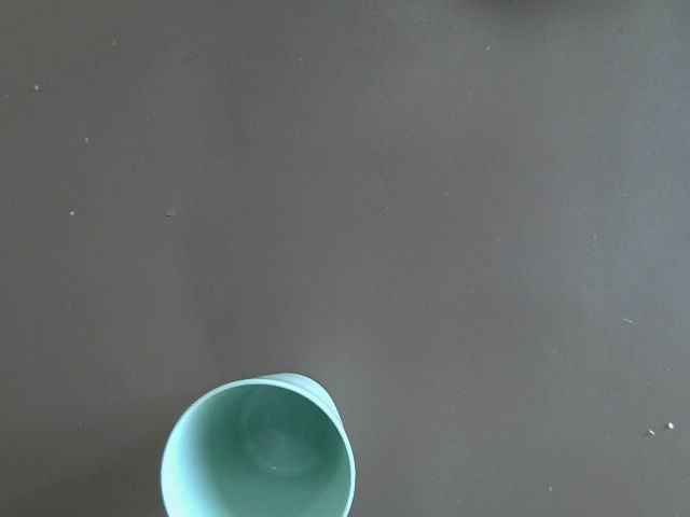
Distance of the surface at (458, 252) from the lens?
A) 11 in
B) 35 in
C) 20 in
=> A)
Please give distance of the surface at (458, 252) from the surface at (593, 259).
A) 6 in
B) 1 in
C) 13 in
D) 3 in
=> D)
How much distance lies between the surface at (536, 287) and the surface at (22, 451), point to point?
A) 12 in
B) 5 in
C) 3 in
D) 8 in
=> A)
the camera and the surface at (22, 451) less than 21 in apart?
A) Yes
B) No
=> A)
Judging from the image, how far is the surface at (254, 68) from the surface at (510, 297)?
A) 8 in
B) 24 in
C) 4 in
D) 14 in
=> A)
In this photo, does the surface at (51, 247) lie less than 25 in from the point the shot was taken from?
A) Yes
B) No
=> A)
